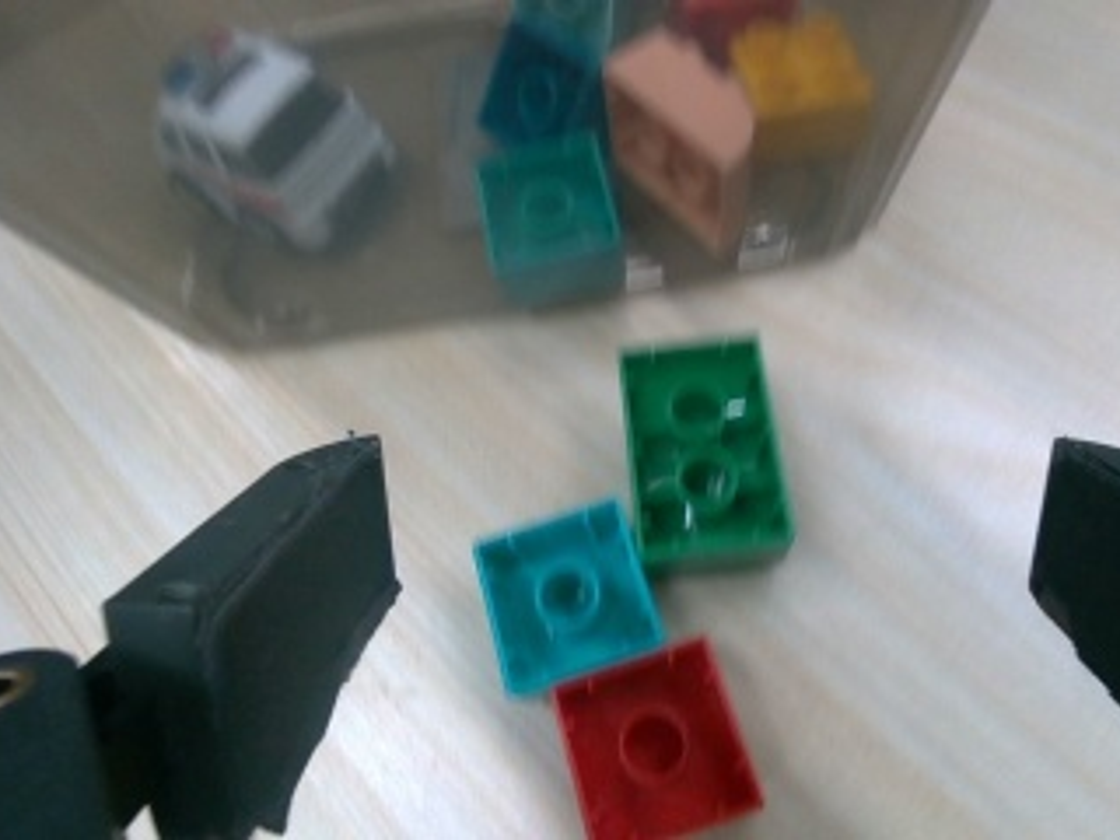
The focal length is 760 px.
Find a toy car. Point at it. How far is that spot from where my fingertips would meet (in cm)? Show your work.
Where the fingertips would meet: at (706, 463), depth ≈ 11.2 cm
Toy car: at (274, 124), depth ≈ 12.5 cm
Ahead = object depth - fingertip depth = 12.5 - 11.2 = 1.3 cm
Right of the fingertips ≈ -7.0 cm
Down from the fingertips ≈ -5.5 cm
Straight-line distance = √(ahead² + right² + down²) = √(1.3² + (-7.0)² + (-5.5)²) = 9.0 cm
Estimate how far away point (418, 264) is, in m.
0.173
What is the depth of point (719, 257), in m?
0.194
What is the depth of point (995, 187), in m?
0.214
